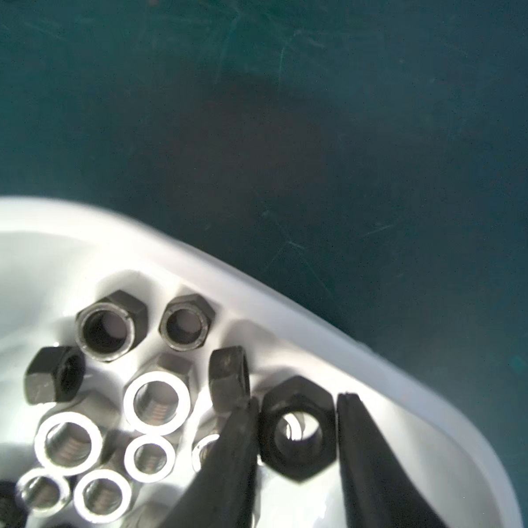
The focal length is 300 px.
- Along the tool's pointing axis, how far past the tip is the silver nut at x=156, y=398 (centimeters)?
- 2.0 cm
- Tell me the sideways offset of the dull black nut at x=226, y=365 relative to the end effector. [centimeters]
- 2.8 cm left
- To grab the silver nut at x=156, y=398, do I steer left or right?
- left
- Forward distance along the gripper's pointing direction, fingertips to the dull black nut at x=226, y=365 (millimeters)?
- 17 mm
